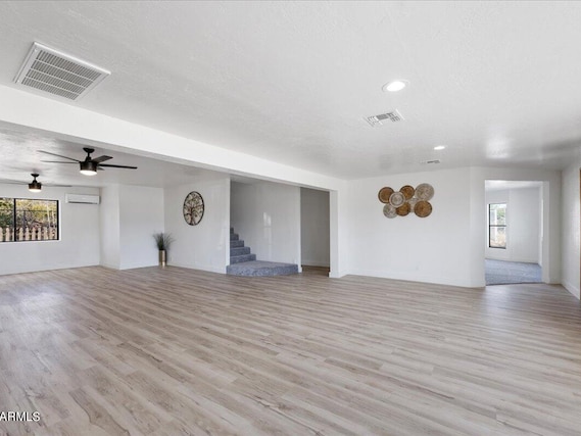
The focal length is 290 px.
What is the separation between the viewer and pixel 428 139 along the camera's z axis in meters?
3.73

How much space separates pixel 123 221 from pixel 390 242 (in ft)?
24.3

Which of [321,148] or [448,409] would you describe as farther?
[321,148]

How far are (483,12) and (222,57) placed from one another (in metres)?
1.46

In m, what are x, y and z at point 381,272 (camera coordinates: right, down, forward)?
(2.18, 1.29, 6.90)

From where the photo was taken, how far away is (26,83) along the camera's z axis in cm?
214

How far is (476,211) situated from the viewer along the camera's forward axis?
5814mm

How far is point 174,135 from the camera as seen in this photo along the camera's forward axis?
3422 millimetres

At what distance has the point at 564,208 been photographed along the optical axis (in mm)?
5785

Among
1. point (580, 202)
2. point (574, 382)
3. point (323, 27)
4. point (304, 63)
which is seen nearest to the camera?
point (323, 27)

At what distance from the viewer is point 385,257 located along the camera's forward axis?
6849mm

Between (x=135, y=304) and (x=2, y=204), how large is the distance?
6.10 meters

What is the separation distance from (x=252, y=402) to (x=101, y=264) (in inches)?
353

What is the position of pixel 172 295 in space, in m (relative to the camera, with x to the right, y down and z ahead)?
(-2.18, 1.44, 5.38)

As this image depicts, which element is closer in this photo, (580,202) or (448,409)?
(448,409)

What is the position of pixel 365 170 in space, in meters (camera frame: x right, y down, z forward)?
(1.54, -0.98, 5.93)

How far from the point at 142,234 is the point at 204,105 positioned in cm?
752

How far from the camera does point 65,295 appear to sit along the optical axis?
5.42 m

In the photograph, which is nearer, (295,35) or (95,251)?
(295,35)

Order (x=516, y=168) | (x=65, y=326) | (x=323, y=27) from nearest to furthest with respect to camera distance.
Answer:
1. (x=323, y=27)
2. (x=65, y=326)
3. (x=516, y=168)

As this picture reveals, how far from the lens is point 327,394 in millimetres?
2231

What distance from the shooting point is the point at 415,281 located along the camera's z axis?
20.9 feet

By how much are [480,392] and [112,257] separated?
9287 mm
